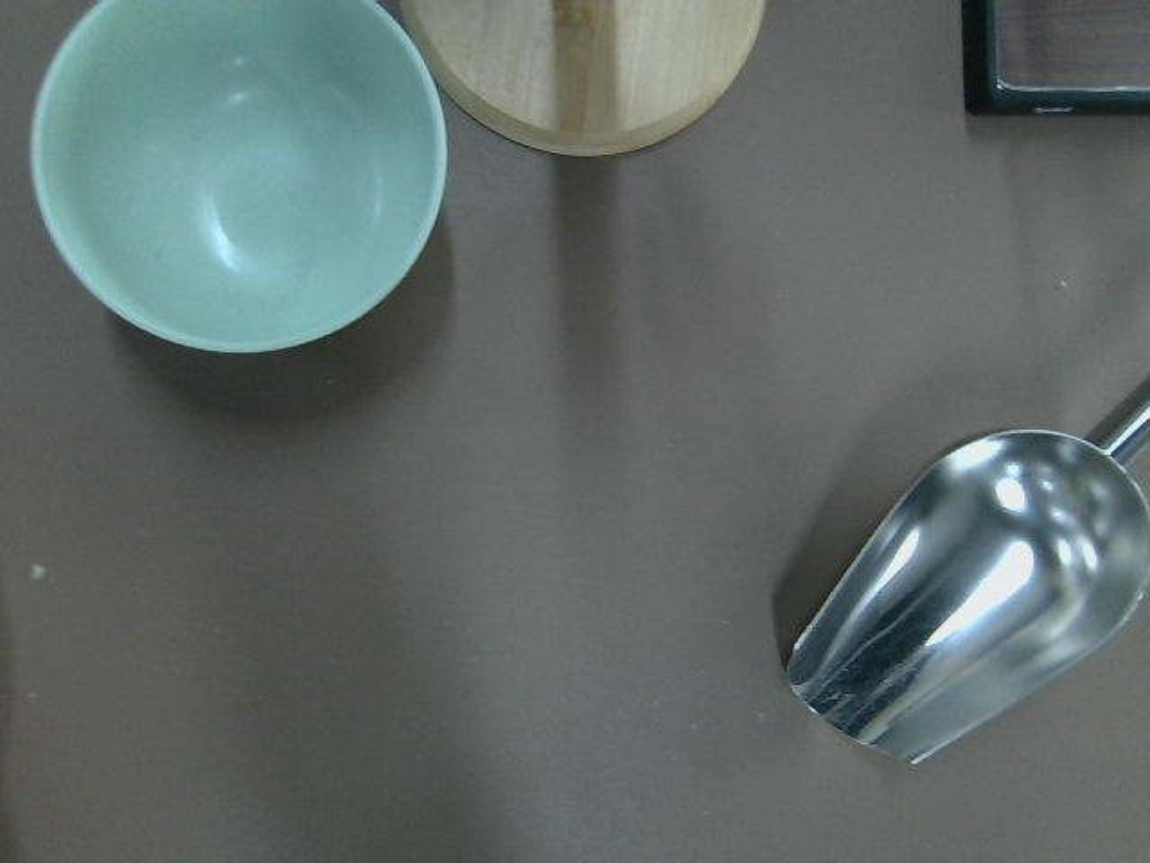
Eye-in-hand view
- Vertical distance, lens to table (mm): 341
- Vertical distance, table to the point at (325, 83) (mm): 17
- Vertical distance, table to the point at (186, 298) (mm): 26
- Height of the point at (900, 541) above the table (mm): 26
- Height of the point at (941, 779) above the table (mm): 0
